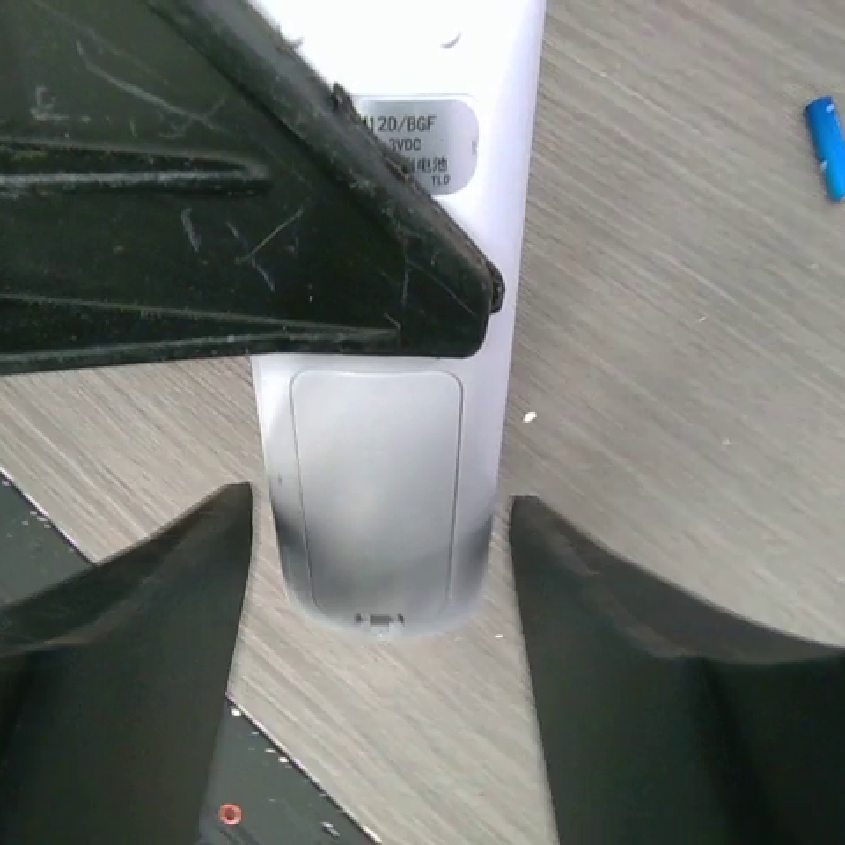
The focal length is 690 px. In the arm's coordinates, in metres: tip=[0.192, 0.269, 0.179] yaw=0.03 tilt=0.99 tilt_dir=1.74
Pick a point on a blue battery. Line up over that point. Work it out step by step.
Blue battery: pixel (821, 113)
Where the gripper would land: (378, 505)
Gap right in the picture ≈ 0.150 m
Gap up in the picture ≈ 0.158 m
Picture right, in the arm's axes = (cos(yaw), sin(yaw)) = (cos(0.03), sin(0.03)) = (1.000, 0.030)
Picture up, in the arm's axes = (-sin(yaw), cos(yaw)) = (-0.030, 1.000)
Move = gap right × picture right + gap up × picture up = 0.150 × (1.000, 0.030) + 0.158 × (-0.030, 1.000) = (0.145, 0.163) m
Target = tip + move = (0.192, 0.269) + (0.145, 0.163) = (0.337, 0.432) m
Length of the move = √(0.145² + 0.163²) = 0.218 m
Already lined up (within 0.02 m)? 0.218 ≥ 0.02, so no
